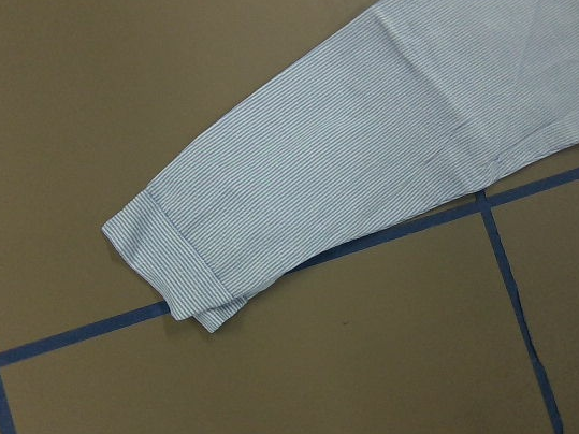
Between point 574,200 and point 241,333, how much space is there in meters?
0.310

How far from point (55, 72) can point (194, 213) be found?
0.493 feet

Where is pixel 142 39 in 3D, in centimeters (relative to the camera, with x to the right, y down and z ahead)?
(-11.5, -13.9, 39.0)

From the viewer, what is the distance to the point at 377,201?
0.405 metres

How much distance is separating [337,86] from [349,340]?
0.205 metres

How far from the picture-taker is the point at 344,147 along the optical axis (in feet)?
1.325

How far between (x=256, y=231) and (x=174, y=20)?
0.180m

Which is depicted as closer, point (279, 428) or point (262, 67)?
point (279, 428)

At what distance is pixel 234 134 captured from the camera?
1.282ft

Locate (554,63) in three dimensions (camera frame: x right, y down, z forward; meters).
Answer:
(0.239, -0.138, 0.451)

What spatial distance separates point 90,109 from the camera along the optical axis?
0.377 m

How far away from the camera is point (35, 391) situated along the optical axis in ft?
1.150

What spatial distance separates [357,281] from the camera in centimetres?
40.0

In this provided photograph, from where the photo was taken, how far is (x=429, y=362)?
40.2 centimetres

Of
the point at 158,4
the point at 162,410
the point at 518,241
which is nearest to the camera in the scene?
the point at 162,410

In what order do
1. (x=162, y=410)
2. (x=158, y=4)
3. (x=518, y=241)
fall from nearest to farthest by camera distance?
(x=162, y=410) → (x=158, y=4) → (x=518, y=241)

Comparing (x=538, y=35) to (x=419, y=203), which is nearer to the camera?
(x=419, y=203)

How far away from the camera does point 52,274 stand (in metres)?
0.360

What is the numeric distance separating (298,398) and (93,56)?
30.5 cm

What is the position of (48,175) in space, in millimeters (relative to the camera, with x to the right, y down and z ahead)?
(-178, -31, 367)

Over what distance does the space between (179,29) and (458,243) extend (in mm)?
285

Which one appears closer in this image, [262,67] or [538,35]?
[262,67]

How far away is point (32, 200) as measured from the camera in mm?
363
